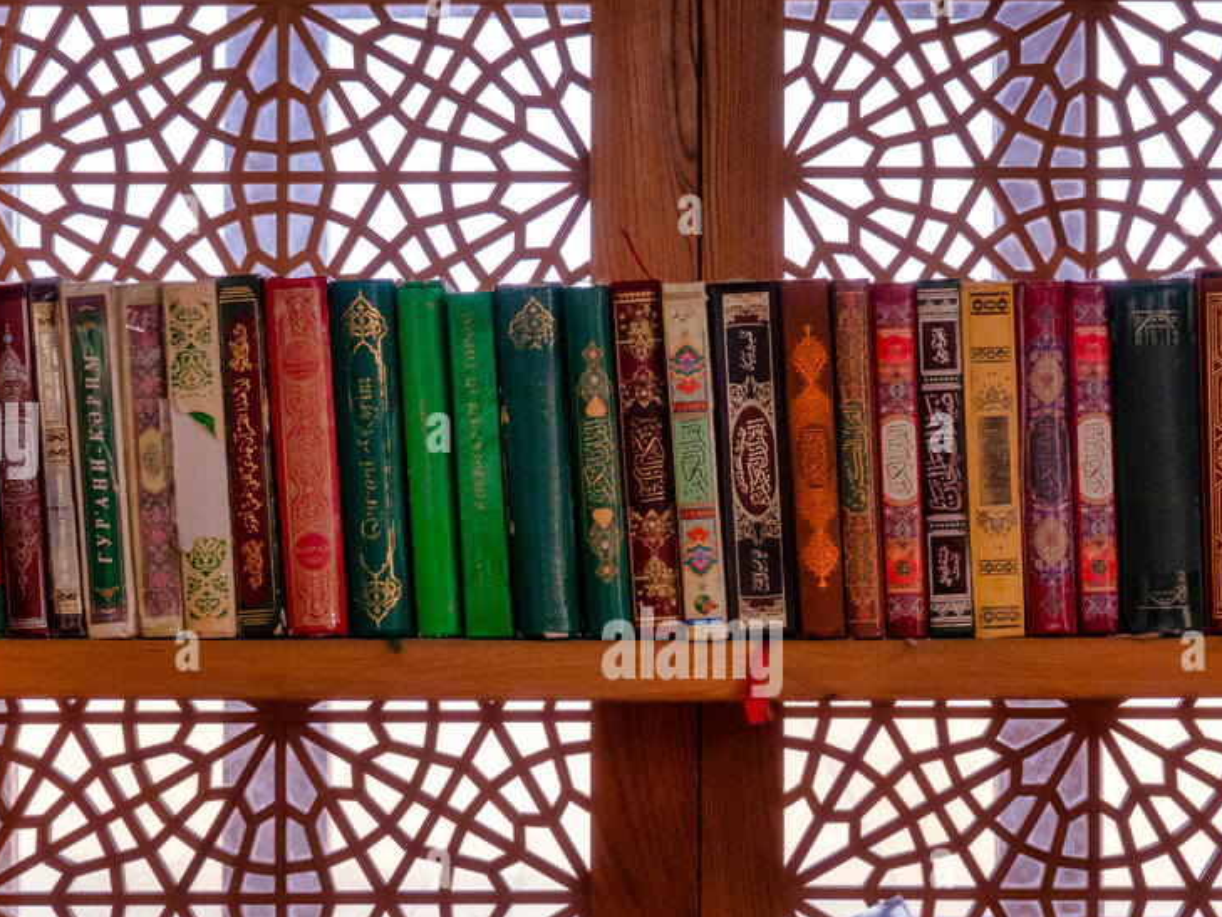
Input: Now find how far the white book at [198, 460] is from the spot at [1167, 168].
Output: roughly 2.6 feet
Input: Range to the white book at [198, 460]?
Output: roughly 5.0 feet
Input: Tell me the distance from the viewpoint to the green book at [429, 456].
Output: roughly 5.0 feet
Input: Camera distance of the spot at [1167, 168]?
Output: roughly 5.8 feet
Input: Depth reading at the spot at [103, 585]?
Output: roughly 5.0 feet
